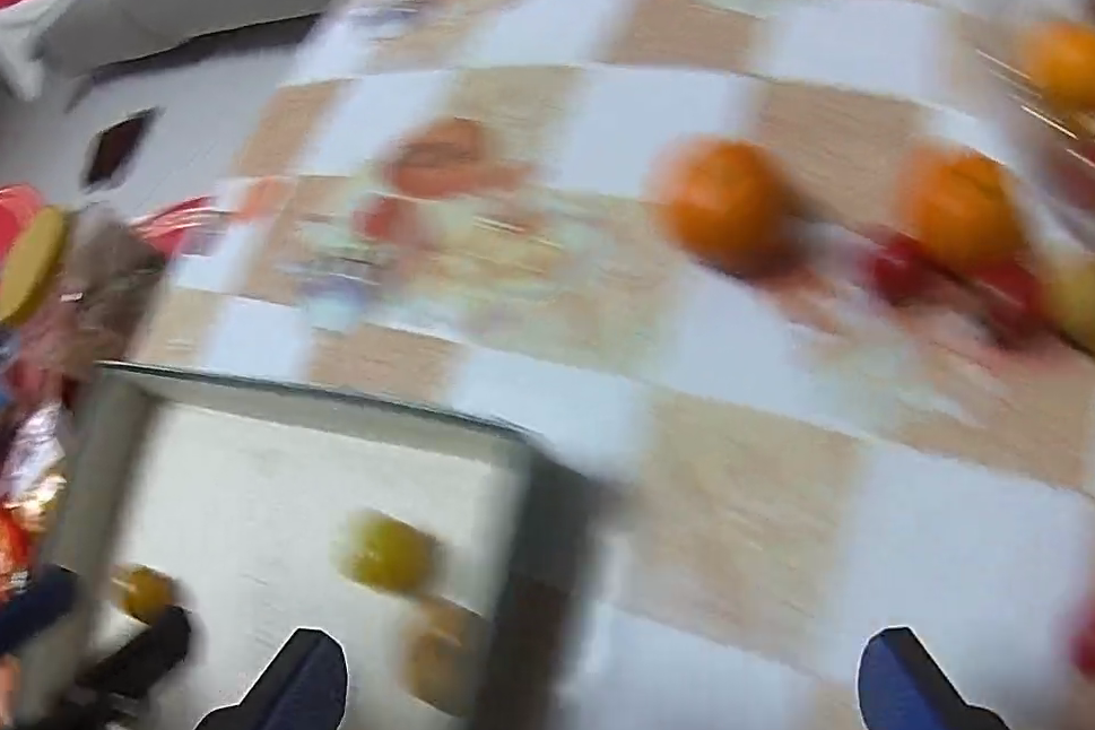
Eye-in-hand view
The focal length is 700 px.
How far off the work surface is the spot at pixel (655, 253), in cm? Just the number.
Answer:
0.0
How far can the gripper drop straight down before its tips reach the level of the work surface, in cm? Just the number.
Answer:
5.2
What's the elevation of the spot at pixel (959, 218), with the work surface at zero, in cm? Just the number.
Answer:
2.5
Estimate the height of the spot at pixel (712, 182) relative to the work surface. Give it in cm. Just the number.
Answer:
3.0
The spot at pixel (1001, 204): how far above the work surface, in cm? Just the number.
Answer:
2.7
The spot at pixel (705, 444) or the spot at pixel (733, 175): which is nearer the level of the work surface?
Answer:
spot at pixel (705, 444)
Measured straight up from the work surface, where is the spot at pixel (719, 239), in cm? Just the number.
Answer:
1.9
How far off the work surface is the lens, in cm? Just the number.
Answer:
18.1
